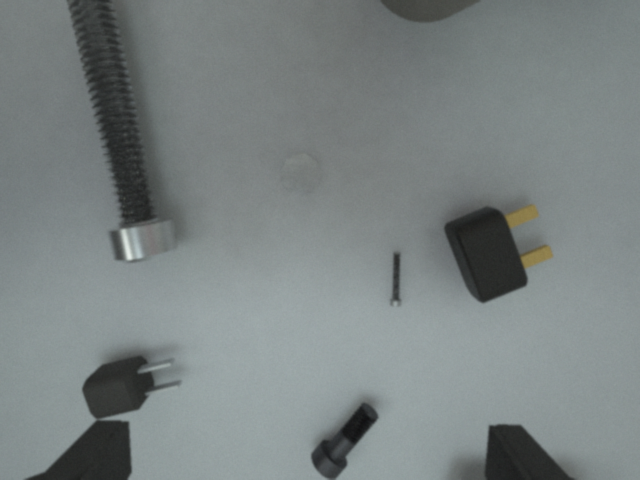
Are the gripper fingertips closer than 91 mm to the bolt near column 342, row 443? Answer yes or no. no
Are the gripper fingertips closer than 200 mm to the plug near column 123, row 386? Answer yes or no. yes
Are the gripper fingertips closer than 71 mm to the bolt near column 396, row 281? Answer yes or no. no
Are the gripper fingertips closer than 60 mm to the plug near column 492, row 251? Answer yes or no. no
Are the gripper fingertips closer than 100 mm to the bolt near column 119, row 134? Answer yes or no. no
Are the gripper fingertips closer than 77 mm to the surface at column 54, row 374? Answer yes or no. no
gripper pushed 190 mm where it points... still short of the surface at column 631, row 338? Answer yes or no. no
